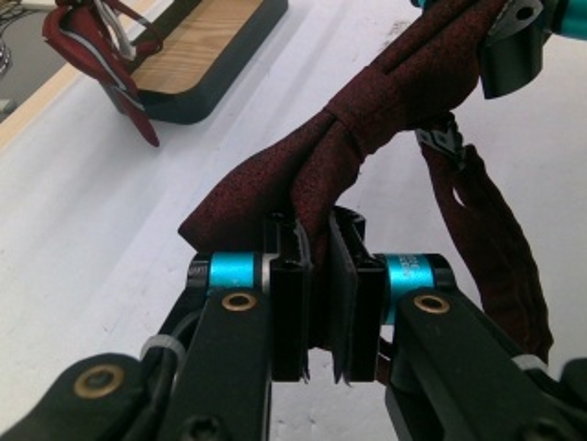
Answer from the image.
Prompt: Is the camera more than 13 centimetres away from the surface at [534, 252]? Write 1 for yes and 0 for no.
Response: 1

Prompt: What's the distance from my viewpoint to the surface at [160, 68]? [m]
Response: approx. 0.350 metres

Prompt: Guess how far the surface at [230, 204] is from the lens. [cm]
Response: approx. 9.5 centimetres

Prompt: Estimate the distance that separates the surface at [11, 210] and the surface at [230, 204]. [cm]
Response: approx. 27.3 centimetres

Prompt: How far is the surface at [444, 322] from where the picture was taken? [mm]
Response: approx. 62 millimetres

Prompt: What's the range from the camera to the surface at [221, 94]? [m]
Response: approx. 0.323 metres

